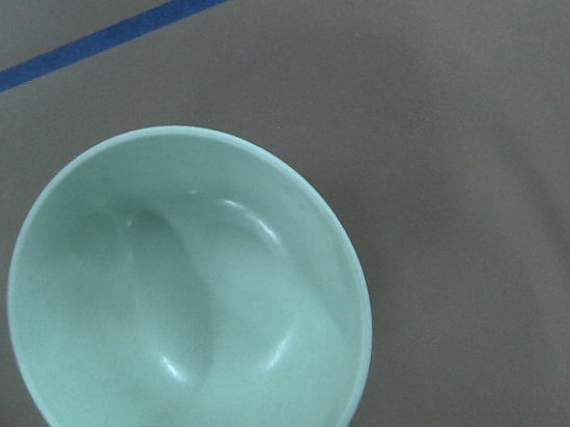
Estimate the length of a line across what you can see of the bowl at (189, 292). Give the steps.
Actual size ≈ 13.2 cm
Edges: (9, 276), (363, 276)
Apparent size = 363 - 9 = 354 px
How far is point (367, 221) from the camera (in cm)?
20.7
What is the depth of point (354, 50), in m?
0.20
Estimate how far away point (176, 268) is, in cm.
21.2
